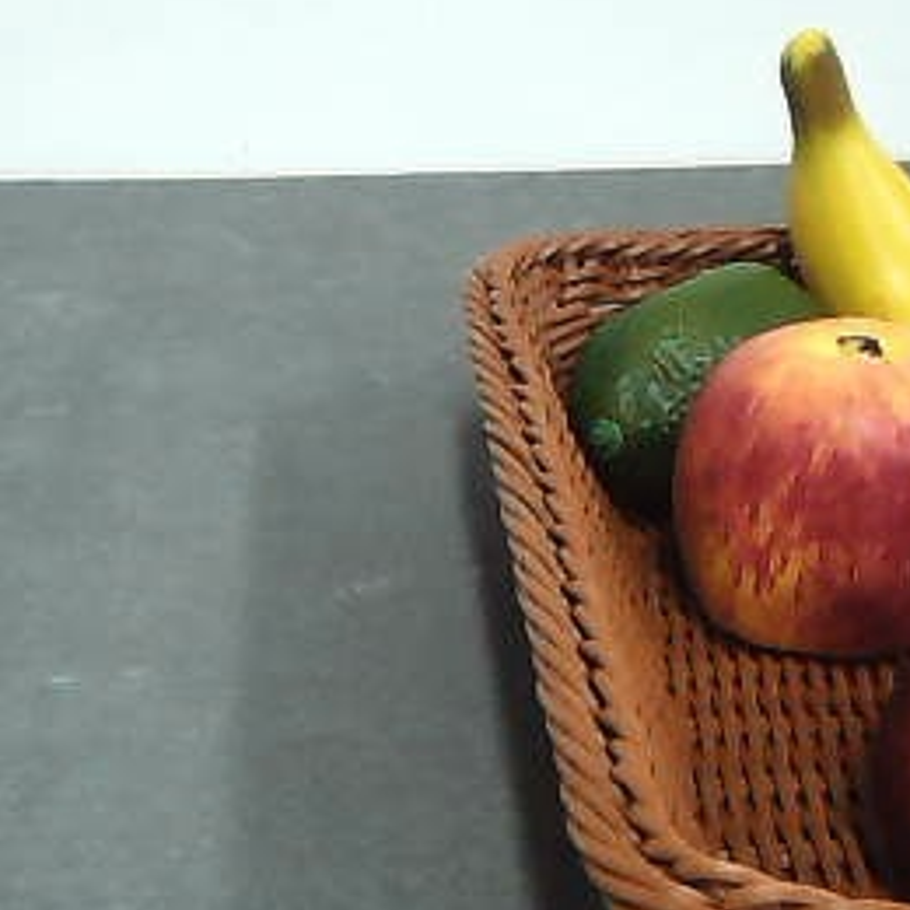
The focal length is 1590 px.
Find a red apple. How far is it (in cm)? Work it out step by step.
Position in the image: (841, 460)
Opposite edges: (825, 654), (853, 319)
Apparent size = √((853 - 825)² + (654 - 319)²) = 336 px
Real size ≈ 7.1 cm
Depth = focal length · real size / apparent size = 1590 · 7.1 / 336 = 33.6 cm
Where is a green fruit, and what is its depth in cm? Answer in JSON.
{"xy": [649, 362], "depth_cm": 38.5}
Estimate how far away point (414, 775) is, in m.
0.337
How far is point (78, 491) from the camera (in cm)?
44.6
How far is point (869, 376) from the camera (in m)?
0.323
